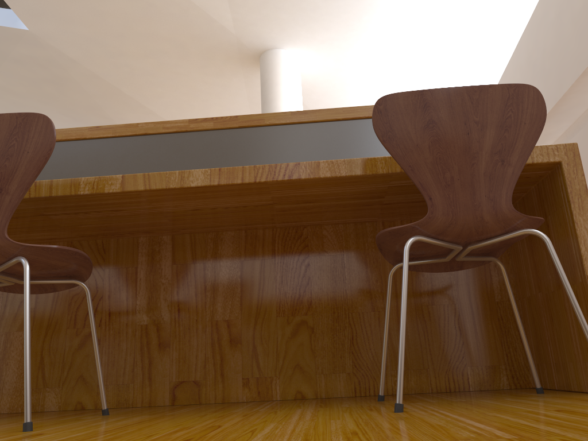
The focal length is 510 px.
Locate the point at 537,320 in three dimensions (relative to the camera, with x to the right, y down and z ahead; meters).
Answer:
(0.71, 0.29, 1.49)

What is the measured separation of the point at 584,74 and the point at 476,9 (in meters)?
2.19

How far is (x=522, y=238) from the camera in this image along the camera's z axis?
1204 millimetres

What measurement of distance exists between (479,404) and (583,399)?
8.3 inches

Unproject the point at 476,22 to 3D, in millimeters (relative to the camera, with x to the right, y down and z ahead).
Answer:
(1614, -1751, 4494)

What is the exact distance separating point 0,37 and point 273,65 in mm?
3011

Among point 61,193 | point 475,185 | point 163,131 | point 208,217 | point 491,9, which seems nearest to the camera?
point 475,185

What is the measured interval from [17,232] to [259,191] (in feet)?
2.79

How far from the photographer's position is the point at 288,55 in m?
5.23

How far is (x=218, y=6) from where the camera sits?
183 inches

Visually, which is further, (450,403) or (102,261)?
(102,261)

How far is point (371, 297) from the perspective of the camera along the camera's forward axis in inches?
65.4

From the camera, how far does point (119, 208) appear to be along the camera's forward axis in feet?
4.81

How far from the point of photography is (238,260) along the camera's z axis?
1.73m

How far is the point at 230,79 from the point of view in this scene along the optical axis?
589 cm

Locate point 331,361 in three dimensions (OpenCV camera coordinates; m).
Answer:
(0.12, 0.45, 1.61)

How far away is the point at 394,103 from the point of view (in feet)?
3.81

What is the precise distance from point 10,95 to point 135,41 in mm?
2903

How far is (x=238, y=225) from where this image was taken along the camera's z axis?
1.69 m

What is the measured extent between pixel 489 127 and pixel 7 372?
1637 millimetres

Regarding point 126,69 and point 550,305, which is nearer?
point 550,305

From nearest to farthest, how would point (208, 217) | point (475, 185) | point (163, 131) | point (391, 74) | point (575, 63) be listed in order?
point (475, 185)
point (208, 217)
point (163, 131)
point (575, 63)
point (391, 74)
